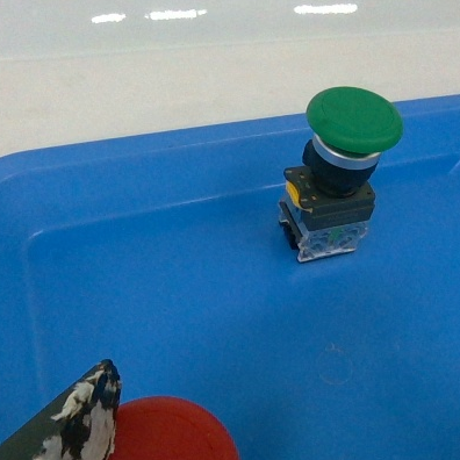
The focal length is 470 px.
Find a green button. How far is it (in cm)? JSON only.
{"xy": [352, 119], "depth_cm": 17.7}
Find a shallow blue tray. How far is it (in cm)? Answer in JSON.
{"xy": [350, 369], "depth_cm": 19.8}
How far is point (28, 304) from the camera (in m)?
0.192
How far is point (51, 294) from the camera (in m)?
0.198
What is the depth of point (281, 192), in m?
0.252
